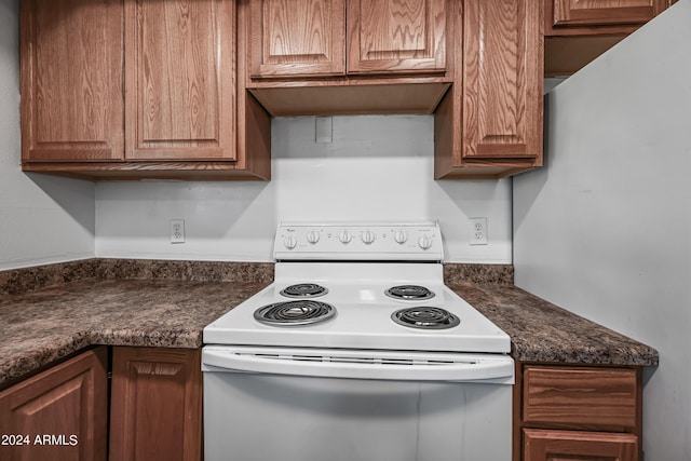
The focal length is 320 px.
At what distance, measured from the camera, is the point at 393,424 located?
32.8 inches

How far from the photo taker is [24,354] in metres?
0.72

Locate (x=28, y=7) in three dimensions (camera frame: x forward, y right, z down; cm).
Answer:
(127, -124, -87)

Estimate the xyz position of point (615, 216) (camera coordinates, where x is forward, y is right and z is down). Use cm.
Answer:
(90, 75, -4)

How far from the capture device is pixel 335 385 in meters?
0.84

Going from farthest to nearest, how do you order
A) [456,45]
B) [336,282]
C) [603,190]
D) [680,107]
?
[336,282], [456,45], [603,190], [680,107]

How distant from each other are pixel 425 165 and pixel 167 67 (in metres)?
1.13

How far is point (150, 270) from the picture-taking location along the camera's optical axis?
162cm

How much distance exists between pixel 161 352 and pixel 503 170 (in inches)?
52.3

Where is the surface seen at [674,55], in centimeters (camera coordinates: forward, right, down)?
(73, 74, -40)

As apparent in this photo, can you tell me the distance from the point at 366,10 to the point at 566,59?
2.68 ft

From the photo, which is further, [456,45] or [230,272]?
[230,272]

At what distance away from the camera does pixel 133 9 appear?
1228mm

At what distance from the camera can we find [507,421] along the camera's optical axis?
2.73 ft

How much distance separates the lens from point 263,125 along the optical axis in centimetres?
146

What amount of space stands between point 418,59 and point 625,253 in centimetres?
88

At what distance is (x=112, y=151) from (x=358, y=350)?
119 cm

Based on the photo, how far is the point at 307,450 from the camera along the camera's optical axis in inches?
33.6

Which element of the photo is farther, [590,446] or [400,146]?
[400,146]

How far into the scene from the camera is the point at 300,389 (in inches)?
33.4

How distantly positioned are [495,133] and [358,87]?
52 centimetres

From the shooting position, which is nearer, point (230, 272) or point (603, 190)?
point (603, 190)

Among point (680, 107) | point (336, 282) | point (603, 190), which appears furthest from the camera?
point (336, 282)
